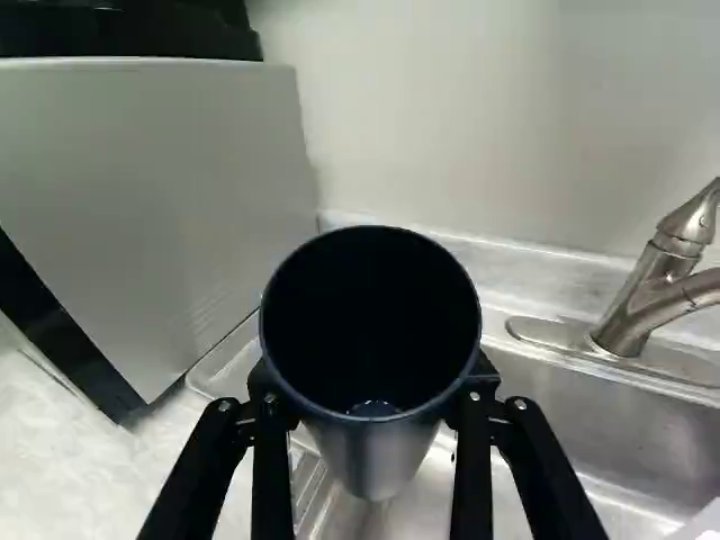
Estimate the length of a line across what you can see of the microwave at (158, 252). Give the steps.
True size ≈ 30.0 cm
Endpoints: (158, 59), (158, 396)
Size in pixels = 396 - 59 = 337 px
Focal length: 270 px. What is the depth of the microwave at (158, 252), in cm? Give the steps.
Distance = focal length × true size / size in pixels = 270 × 30.0 / 337 = 24.0 cm
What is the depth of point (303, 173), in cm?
39.9
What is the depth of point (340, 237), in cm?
12.8
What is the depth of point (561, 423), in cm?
35.5
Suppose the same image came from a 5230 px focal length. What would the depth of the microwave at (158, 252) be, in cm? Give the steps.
Distance = focal length × true size / size in pixels = 5230 × 30.0 / 337 = 465.6 cm
